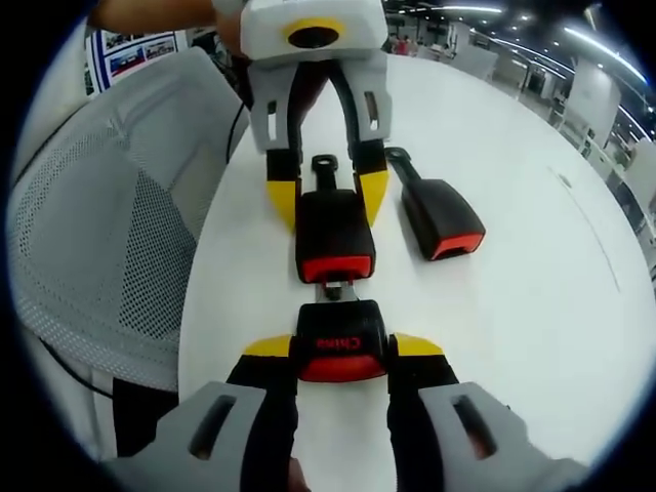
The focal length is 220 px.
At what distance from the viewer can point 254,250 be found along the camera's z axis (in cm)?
17.5

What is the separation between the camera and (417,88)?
1.439 ft

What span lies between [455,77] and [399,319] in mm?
935

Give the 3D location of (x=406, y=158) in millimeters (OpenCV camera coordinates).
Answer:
(85, -102, 231)

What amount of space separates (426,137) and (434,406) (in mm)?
340

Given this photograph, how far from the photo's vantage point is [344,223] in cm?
14.9

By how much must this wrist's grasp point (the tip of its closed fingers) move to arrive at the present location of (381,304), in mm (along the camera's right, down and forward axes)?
(30, -20, 22)

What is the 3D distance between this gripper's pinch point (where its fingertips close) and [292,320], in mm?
38

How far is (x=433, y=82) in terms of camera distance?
480 mm

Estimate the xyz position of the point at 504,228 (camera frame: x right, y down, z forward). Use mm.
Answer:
(193, -20, 190)

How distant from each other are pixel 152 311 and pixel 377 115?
0.785 ft

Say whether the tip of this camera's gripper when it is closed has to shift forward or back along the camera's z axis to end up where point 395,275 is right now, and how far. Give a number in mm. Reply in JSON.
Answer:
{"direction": "forward", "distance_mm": 36}

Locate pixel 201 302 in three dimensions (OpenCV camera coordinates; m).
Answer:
(-0.105, 0.045, 0.146)

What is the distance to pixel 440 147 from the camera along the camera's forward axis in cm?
27.3

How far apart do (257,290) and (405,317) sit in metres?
0.109

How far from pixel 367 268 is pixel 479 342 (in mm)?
106

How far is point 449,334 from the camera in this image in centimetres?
13.1

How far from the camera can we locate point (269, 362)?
7.9 cm

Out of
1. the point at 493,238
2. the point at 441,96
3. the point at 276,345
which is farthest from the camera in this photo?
the point at 441,96

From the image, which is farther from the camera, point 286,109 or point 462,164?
point 462,164

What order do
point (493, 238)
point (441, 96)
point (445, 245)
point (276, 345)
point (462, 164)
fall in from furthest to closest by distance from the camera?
1. point (441, 96)
2. point (462, 164)
3. point (493, 238)
4. point (445, 245)
5. point (276, 345)

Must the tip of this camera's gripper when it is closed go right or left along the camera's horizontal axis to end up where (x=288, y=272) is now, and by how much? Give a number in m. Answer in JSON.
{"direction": "left", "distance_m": 0.039}

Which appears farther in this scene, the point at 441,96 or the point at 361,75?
the point at 441,96

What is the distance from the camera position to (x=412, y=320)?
14.0 centimetres

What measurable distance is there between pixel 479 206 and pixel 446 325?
0.501 ft

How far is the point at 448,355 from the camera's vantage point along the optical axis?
0.402 feet
